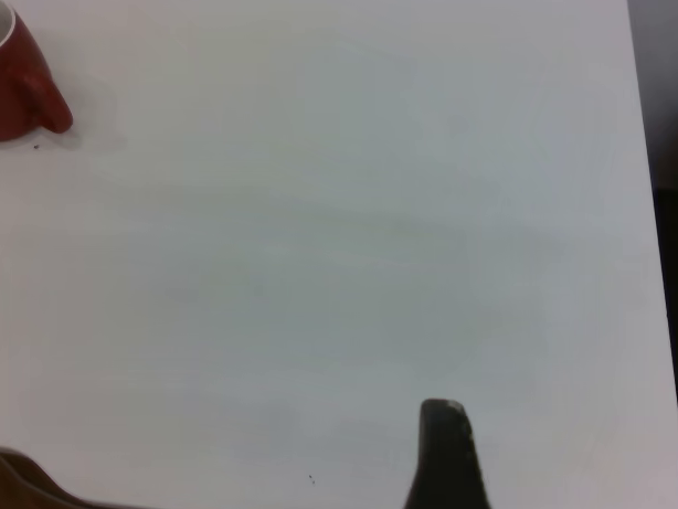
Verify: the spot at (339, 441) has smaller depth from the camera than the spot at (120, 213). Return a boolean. true
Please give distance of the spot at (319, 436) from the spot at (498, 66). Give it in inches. 15.0 inches
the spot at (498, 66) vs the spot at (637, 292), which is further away the spot at (498, 66)
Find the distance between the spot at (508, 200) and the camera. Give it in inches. 22.0 inches
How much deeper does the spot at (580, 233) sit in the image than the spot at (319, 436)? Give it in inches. 3.5 inches
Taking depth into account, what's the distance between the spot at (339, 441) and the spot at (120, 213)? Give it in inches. 9.8 inches
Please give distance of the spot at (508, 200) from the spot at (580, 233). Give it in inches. 2.5 inches
